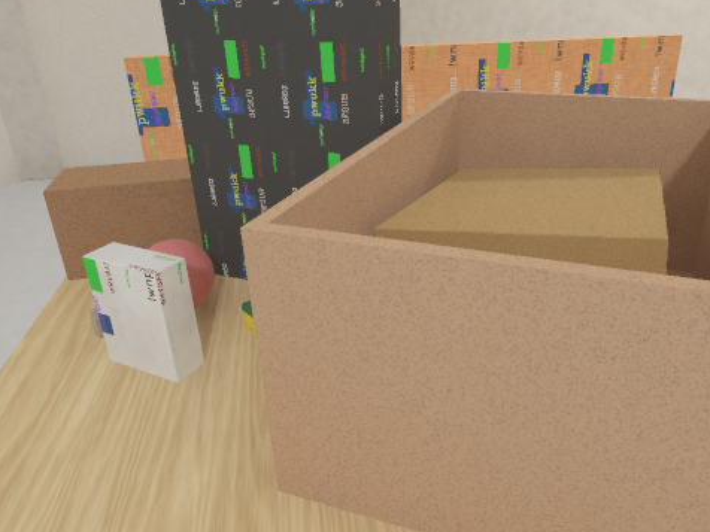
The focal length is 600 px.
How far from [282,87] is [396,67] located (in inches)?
3.78

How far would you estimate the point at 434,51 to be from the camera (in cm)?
101.8

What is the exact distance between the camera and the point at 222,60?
1.685 ft

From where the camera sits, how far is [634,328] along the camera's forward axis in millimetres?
229

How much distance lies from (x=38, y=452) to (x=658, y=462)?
14.68 inches

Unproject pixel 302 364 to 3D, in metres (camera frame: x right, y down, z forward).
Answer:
(-0.027, 0.050, 0.312)

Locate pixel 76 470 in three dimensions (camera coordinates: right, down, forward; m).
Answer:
(-0.173, 0.127, 0.393)

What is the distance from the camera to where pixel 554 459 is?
0.272m

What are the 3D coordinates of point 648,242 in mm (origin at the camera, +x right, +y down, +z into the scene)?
(163, -13, 320)

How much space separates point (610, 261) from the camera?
0.333m

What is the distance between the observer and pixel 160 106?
1.013 meters

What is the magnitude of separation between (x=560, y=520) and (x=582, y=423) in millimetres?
61

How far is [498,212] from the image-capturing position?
40.2cm

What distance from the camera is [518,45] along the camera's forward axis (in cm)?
102.8

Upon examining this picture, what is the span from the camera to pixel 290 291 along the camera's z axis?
0.294 metres

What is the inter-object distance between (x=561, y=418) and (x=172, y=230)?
471 millimetres
